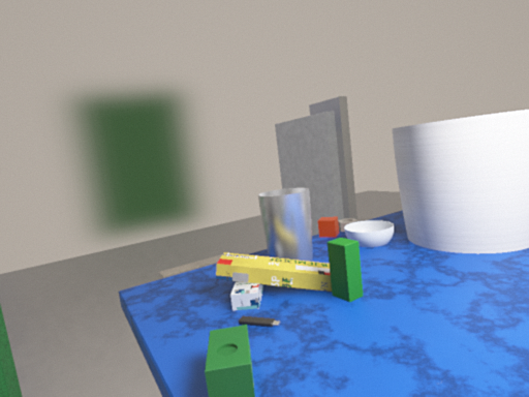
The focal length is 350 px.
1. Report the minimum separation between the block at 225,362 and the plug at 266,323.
0.053 meters
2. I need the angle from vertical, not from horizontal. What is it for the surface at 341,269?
0 degrees
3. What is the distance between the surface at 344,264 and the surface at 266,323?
0.116 meters
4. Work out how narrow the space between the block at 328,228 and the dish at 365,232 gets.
0.036 meters
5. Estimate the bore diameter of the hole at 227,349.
0.018 meters
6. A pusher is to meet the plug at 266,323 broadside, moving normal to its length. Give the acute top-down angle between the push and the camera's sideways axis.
66 degrees
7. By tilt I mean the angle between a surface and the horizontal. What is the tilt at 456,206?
85 degrees
